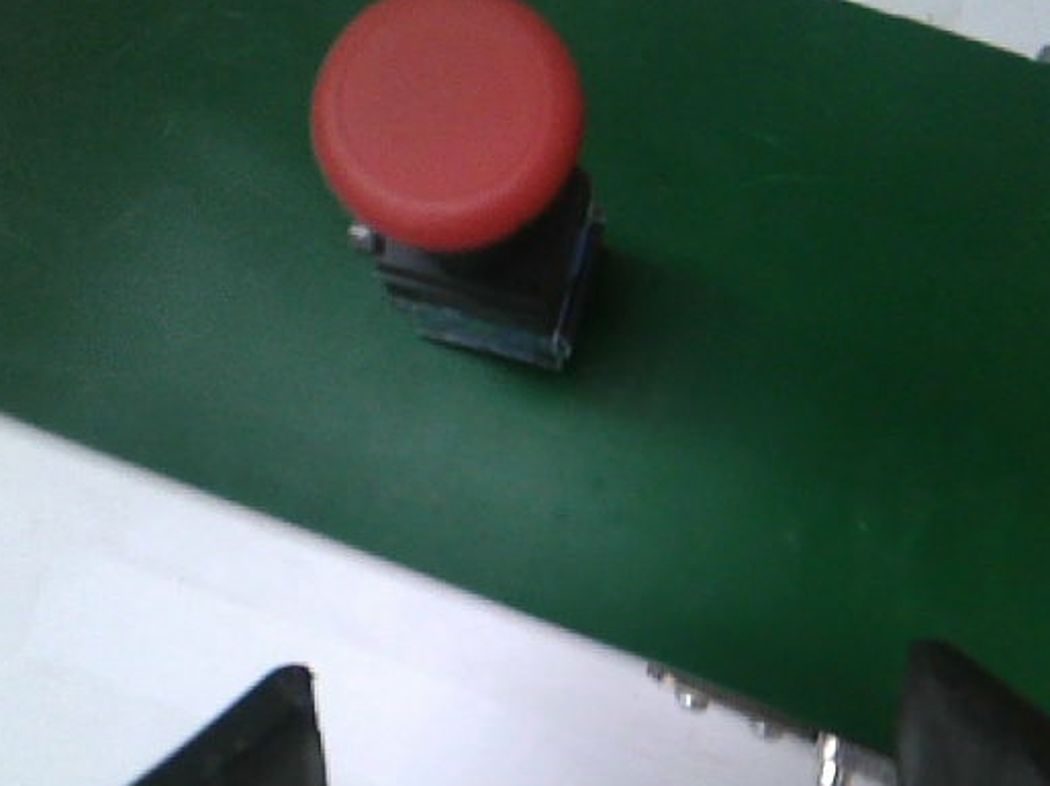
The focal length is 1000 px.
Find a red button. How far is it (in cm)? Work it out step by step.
Location: (448, 113)
Edge pixels: (311, 121), (583, 121)
Apparent size = 583 - 311 = 272 px
True size: about 3.7 cm
Depth = focal length * true size / apparent size = 1000 * 3.7 / 272 = 13.6 cm
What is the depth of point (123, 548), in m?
0.276
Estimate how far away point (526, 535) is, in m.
0.205
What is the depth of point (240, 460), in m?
0.207
